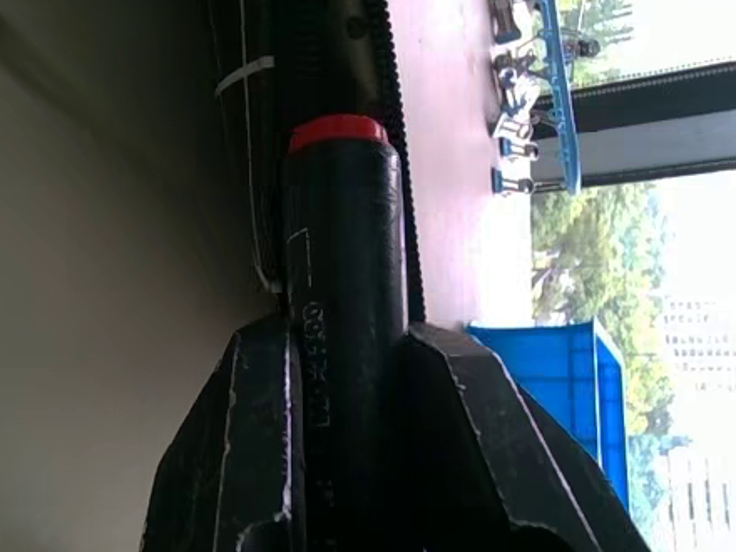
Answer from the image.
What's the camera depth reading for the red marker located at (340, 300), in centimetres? 9.1 centimetres.
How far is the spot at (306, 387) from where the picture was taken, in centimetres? 8.7 centimetres.
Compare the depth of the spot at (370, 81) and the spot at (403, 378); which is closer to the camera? The spot at (403, 378).
